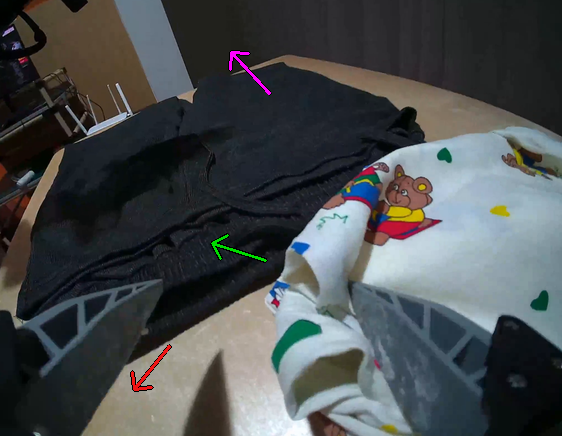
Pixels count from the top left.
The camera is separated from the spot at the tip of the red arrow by 140 mm.
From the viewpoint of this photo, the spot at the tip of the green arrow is 186 mm away.
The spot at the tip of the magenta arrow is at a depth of 2003 mm.
